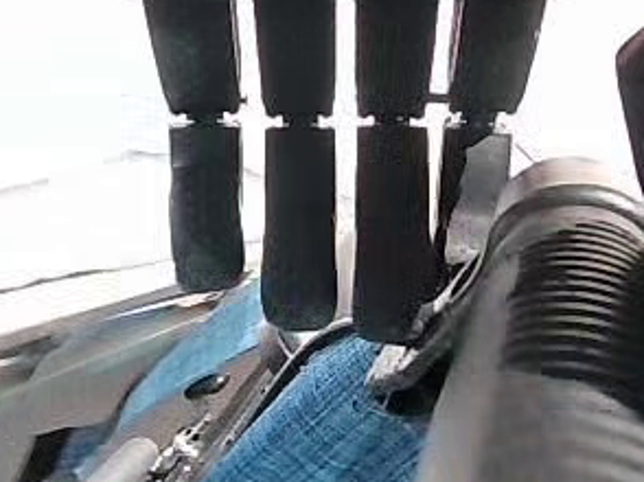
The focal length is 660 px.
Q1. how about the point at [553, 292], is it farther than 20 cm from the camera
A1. no

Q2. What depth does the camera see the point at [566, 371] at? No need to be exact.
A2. 0.08 m

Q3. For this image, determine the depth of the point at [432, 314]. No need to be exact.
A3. 0.13 m

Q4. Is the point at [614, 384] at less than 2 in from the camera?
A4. no

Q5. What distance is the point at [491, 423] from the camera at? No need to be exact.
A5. 0.08 m

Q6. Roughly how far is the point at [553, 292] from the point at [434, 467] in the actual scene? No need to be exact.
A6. 0.03 m

